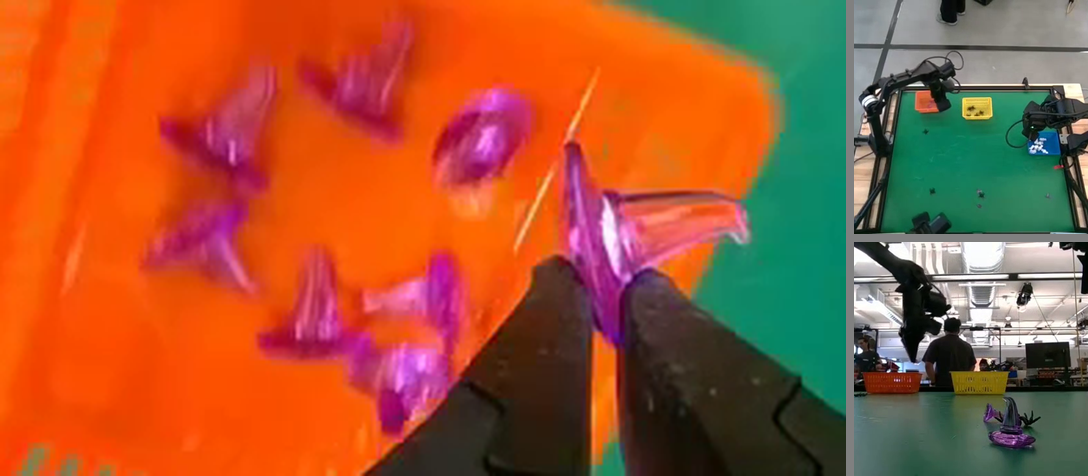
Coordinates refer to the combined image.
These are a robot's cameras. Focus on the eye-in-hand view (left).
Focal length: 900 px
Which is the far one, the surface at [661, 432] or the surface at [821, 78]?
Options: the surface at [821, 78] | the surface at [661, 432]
the surface at [821, 78]
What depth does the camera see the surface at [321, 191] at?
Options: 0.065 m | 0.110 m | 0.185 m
0.185 m
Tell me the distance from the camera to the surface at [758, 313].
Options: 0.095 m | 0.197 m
0.197 m
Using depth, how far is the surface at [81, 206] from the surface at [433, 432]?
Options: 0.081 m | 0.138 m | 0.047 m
0.138 m
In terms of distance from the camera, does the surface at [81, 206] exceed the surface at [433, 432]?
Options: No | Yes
Yes
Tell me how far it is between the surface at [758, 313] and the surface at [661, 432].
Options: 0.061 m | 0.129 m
0.129 m
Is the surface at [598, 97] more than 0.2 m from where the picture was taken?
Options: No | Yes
No
